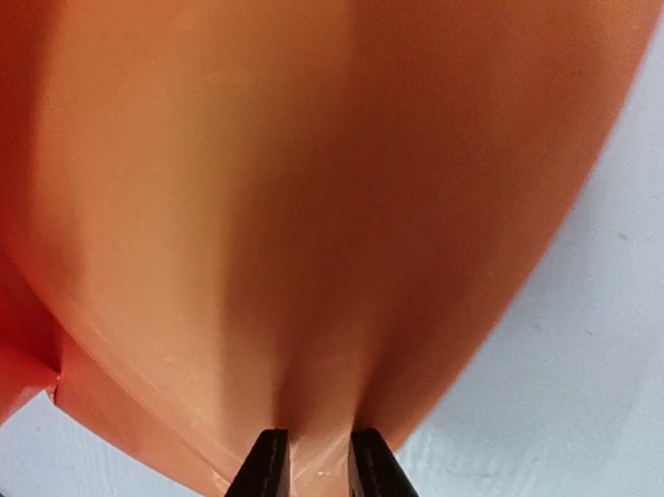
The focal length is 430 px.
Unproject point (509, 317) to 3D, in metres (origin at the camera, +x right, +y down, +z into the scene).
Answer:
(0.044, 0.017, 0.099)

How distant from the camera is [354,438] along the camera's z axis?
90mm

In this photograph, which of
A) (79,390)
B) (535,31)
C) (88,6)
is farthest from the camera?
(79,390)

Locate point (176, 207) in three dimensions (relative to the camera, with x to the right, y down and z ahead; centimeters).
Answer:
(-4.3, -1.1, 11.3)

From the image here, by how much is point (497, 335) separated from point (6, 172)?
0.172 m

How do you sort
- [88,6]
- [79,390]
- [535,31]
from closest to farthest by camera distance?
[535,31]
[88,6]
[79,390]

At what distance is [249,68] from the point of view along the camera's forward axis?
10.1 cm

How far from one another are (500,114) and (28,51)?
157 millimetres

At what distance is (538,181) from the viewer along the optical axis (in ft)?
0.298

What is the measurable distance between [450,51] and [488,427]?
0.314 feet

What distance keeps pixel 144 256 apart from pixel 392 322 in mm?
73

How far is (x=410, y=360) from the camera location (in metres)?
0.105

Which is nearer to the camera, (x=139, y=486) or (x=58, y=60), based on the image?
(x=58, y=60)

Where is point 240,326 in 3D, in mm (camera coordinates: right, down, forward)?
(-25, 21, 115)

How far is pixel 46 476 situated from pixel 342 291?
195mm

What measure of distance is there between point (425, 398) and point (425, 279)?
3.3 centimetres

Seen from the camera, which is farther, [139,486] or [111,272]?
[139,486]

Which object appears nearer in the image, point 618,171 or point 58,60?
point 618,171

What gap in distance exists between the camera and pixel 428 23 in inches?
3.49

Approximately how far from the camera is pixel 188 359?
121 millimetres

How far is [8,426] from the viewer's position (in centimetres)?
17.1

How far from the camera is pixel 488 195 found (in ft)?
0.308

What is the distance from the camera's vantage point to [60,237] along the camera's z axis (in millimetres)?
127
